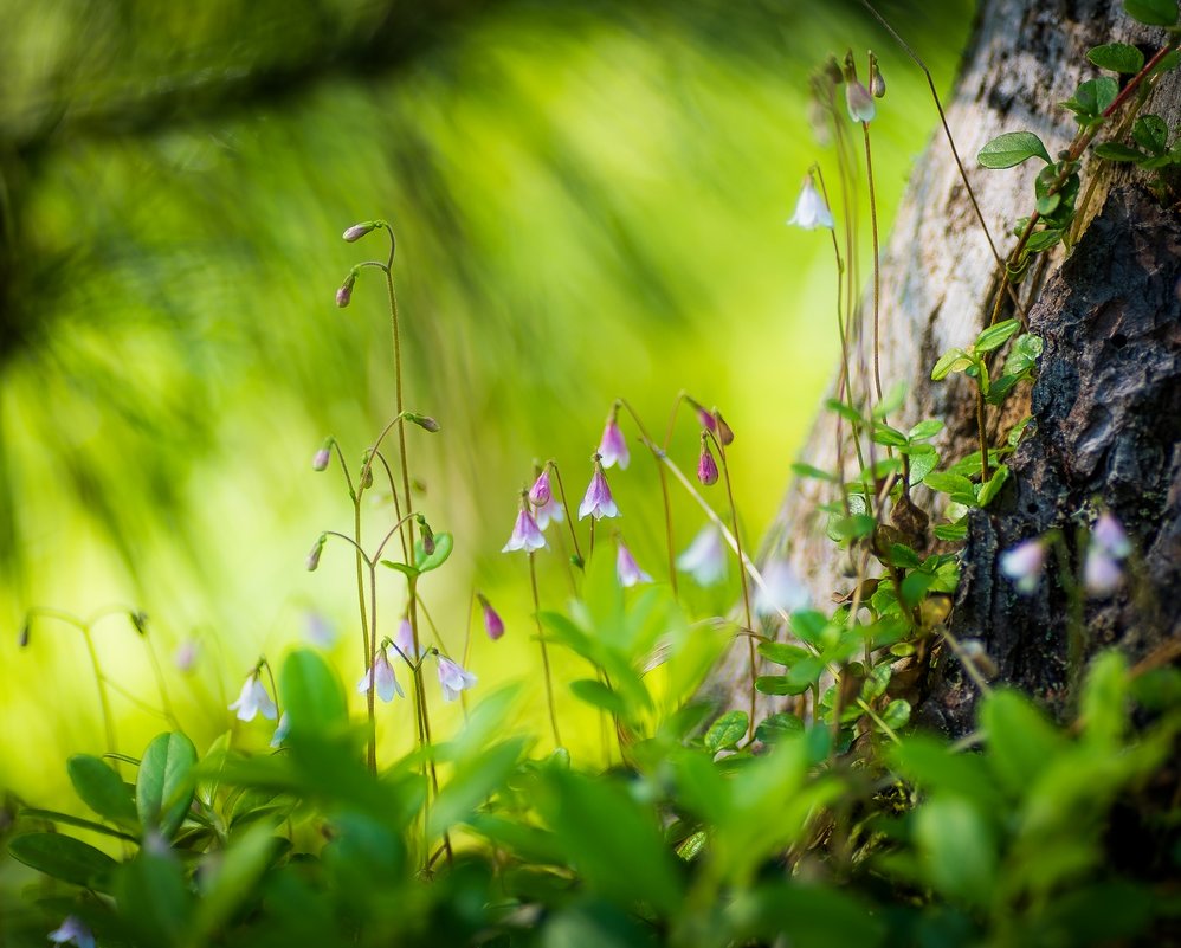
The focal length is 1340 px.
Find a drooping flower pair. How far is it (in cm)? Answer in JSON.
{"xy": [1105, 556], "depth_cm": 20.2}
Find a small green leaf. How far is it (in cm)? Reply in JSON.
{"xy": [63, 858], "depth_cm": 21.1}
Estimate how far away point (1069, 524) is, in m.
0.23
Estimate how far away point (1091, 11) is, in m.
0.28
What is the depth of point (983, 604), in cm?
23.1
